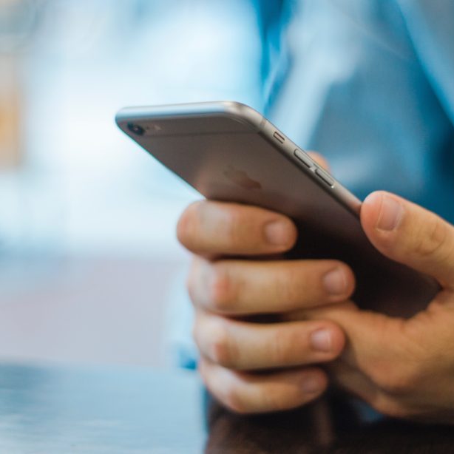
Range to the smartphone seen at x=275, y=185 (cm)? Use a full sentence.
The smartphone seen at x=275, y=185 is at a depth of 36.3 cm.

